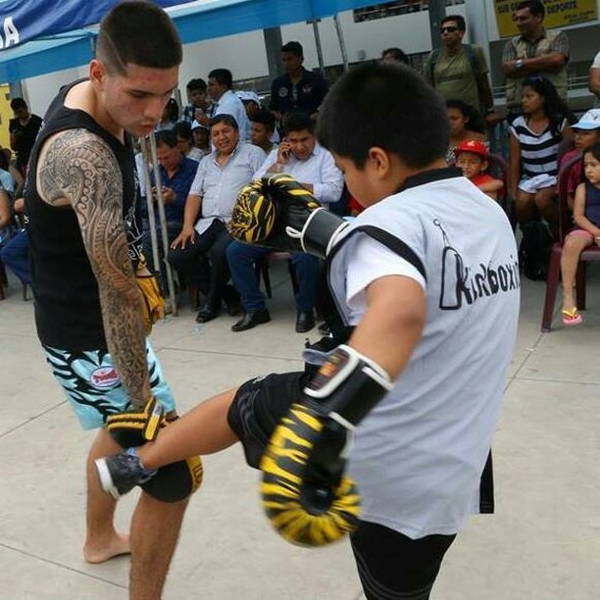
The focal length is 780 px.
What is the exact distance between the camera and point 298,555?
2631 mm

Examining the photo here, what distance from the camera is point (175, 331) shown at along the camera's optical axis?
5.40 m

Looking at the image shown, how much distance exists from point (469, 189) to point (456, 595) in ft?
4.67

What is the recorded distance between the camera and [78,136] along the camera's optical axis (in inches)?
76.2

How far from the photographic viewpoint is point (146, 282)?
2.39m

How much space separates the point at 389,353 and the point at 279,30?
32.9 ft

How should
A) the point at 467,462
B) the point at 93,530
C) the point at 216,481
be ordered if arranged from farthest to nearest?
1. the point at 216,481
2. the point at 93,530
3. the point at 467,462

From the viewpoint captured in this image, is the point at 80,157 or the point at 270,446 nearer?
the point at 270,446

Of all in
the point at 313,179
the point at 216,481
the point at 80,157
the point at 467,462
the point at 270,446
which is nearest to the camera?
the point at 270,446

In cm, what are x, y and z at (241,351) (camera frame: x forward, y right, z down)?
(480, -36, 32)

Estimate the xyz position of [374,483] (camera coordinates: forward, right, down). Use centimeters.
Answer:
(145, 14, 34)

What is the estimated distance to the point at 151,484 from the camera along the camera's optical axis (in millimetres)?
1921

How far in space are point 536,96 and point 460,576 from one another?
3.95m

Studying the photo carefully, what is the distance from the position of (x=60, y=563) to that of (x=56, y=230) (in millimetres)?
1301

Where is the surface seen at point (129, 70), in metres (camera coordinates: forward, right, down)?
(1.92, -0.42, -0.57)

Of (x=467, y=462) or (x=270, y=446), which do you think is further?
(x=467, y=462)

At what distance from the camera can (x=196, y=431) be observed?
174 cm

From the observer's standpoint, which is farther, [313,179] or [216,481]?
[313,179]

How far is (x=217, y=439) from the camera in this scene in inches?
68.5

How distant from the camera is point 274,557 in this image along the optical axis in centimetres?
263

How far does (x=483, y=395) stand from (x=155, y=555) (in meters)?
1.11

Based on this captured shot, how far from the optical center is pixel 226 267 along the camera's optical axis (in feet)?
18.0

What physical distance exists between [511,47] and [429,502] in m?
5.50
